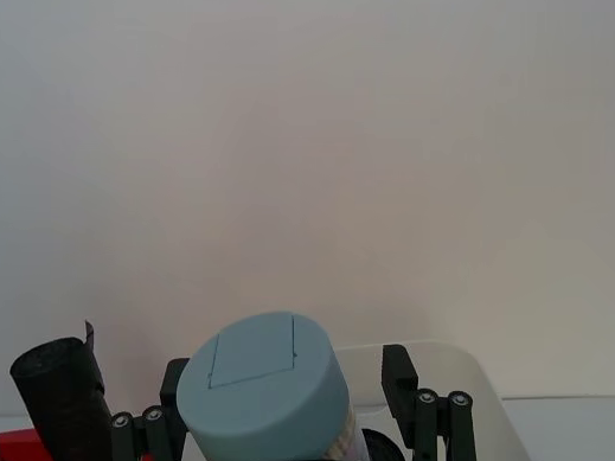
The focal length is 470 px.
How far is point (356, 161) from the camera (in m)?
0.34
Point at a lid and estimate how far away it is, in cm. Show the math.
Position in the image: (268, 392)
Edge pixels: (187, 428), (344, 380)
Size in the image = sqrt((344 - 187)^2 + (428 - 380)^2) = 164 px
True size: about 4.5 cm
Distance = focal length * true size / size in the image = 470 * 4.5 / 164 = 12.9 cm
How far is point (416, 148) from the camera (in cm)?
33.1
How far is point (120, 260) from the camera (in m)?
0.41
